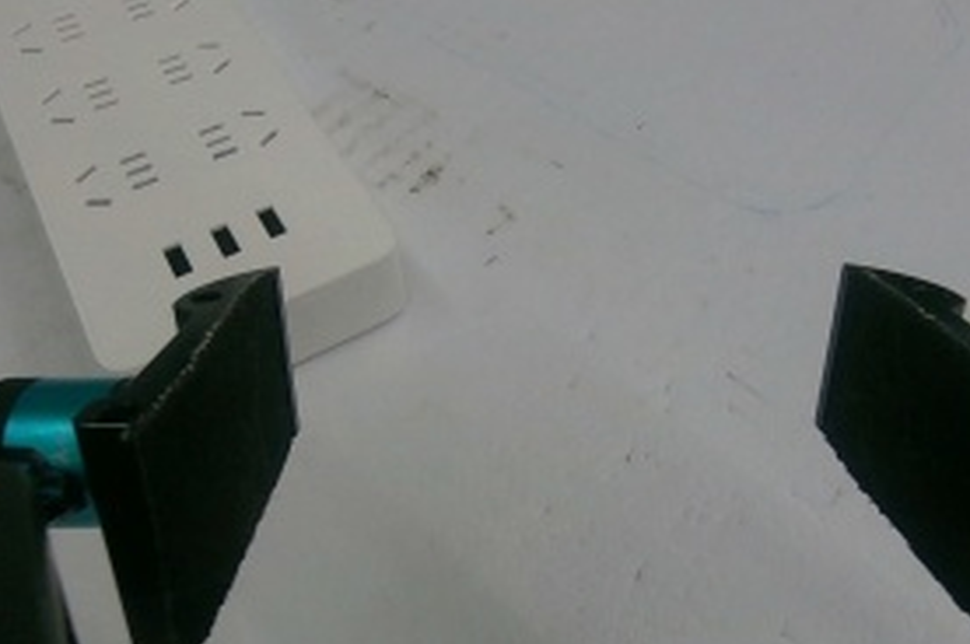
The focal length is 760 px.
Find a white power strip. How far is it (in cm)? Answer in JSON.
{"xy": [194, 187], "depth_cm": 22.8}
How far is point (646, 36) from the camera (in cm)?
32.2
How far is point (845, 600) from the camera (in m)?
0.193
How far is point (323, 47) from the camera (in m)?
0.314
